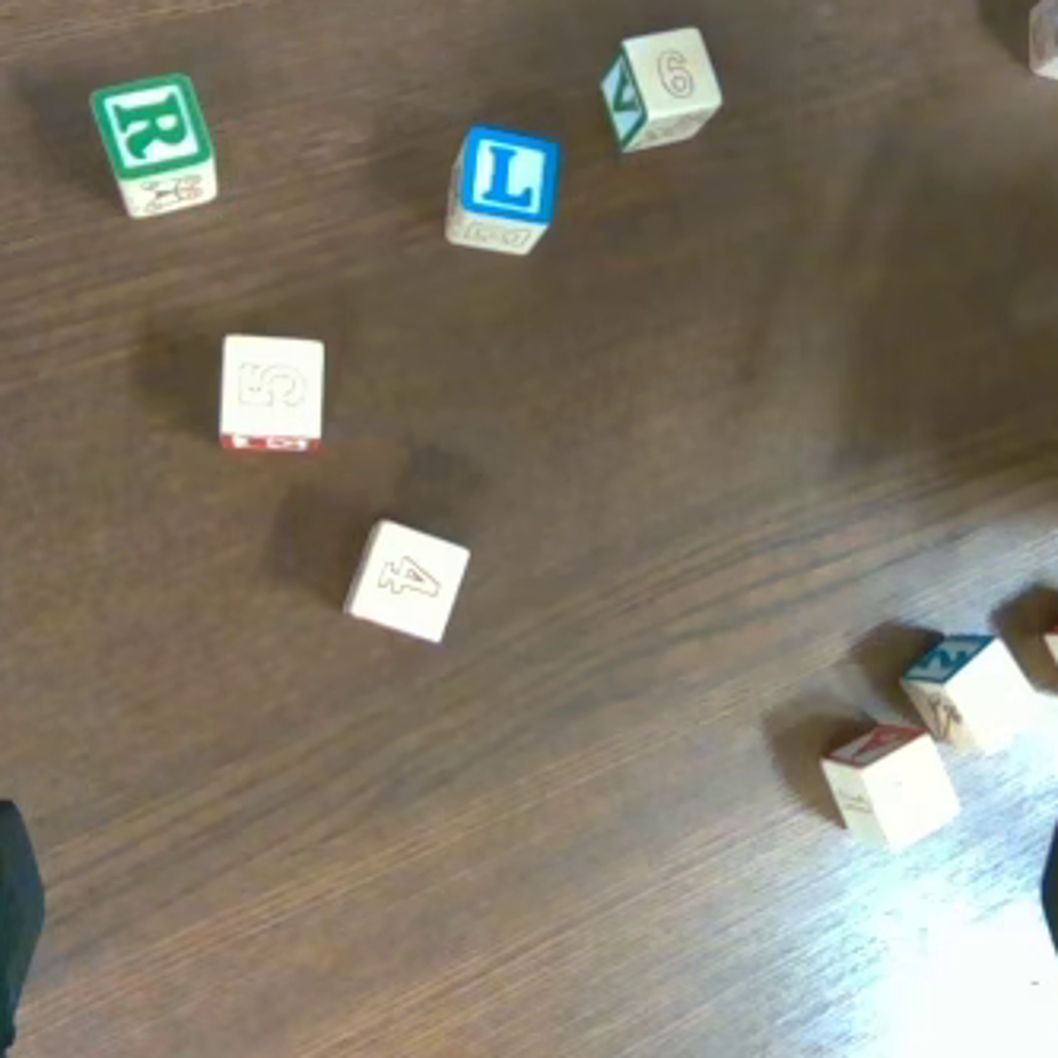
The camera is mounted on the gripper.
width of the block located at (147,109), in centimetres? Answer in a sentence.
The block located at (147,109) is roughly 3.0 centimetres across.

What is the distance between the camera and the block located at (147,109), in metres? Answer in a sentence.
The camera sees the block located at (147,109) at a depth of 0.316 metres.

